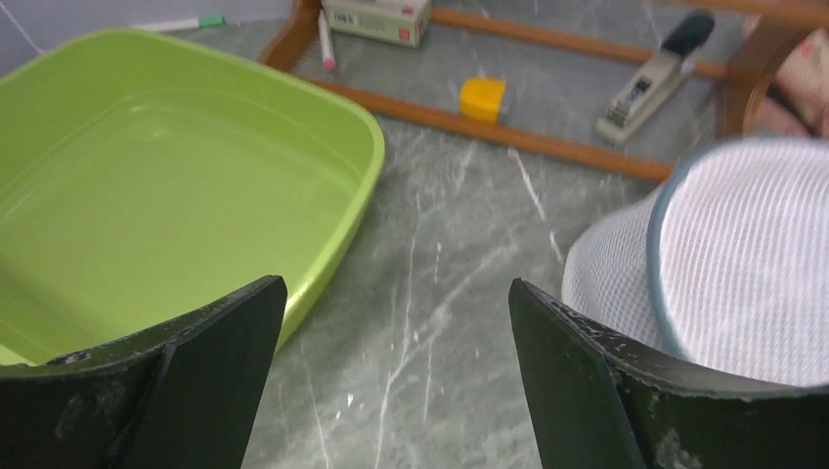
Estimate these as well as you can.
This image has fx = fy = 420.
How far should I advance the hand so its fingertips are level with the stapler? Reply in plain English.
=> I'd say 28.6 cm.
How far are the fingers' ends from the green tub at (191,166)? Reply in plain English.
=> 35.6 cm in a straight line.
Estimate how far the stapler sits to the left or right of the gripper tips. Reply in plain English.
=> Maybe 23.7 cm to the right.
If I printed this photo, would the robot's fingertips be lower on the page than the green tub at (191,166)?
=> Yes.
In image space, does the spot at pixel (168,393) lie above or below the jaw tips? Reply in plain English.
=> In the 2D image, the spot at pixel (168,393) is below the jaw tips.
